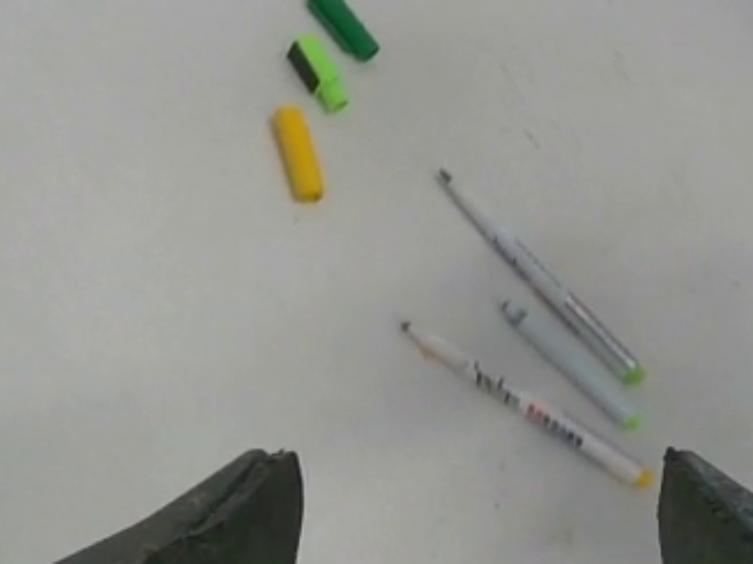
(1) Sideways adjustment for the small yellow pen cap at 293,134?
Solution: 3.1 in left
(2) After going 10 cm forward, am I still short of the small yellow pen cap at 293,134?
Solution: yes
